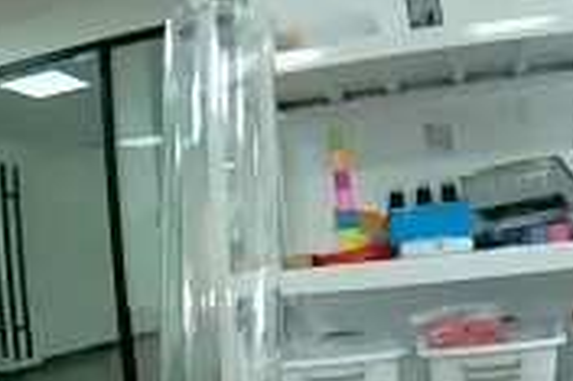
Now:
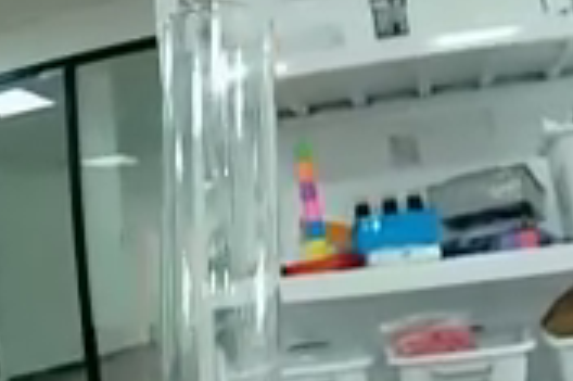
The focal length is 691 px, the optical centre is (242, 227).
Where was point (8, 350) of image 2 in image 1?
[43, 330]
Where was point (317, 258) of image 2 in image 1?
[350, 248]
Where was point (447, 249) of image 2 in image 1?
[480, 240]
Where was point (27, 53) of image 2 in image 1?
[62, 36]
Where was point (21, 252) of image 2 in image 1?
[56, 234]
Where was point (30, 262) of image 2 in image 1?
[66, 244]
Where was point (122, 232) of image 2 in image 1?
[157, 215]
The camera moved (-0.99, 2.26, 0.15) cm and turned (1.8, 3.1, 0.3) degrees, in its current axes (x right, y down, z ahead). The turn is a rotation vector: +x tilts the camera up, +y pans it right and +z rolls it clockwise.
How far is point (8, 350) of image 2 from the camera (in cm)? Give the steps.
In image 1: (43, 330)
Lens distortion: too large to triangulate
Depth by eye ≈ 368.7 cm
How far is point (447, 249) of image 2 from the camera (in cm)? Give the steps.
In image 1: (480, 240)
Lens distortion: too large to triangulate
Depth by eye ≈ 142.2 cm
